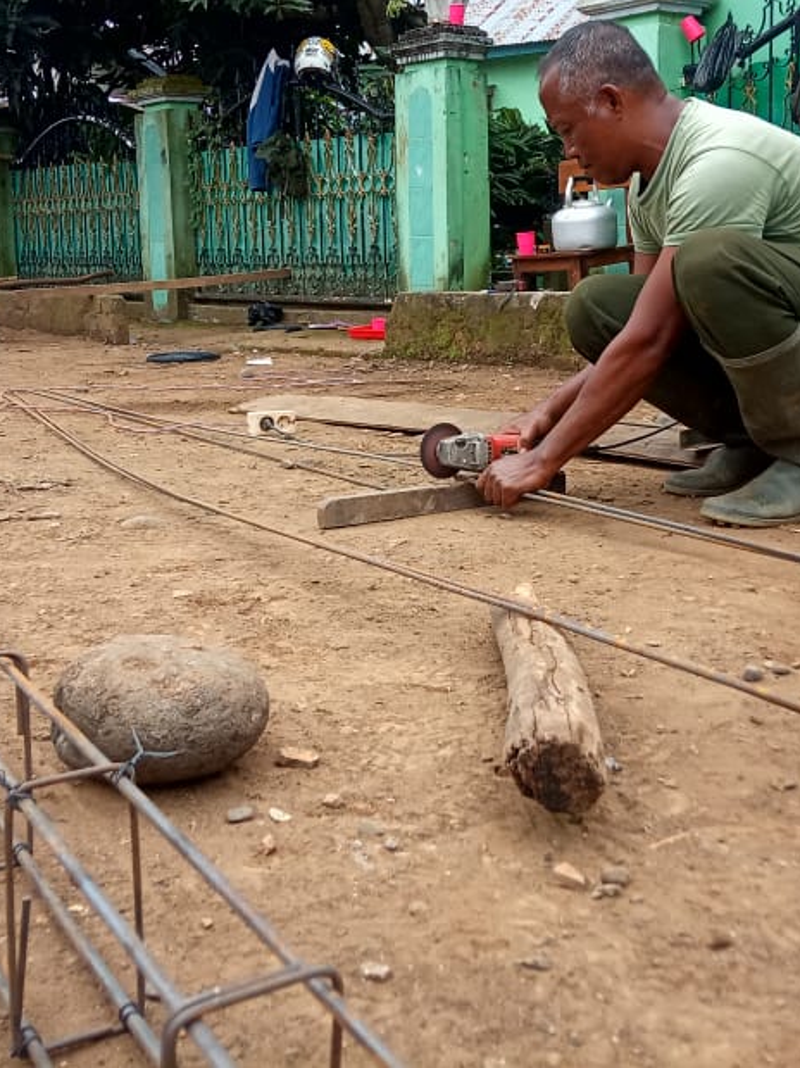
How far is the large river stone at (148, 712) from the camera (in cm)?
180.5
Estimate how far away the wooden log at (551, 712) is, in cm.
166.1
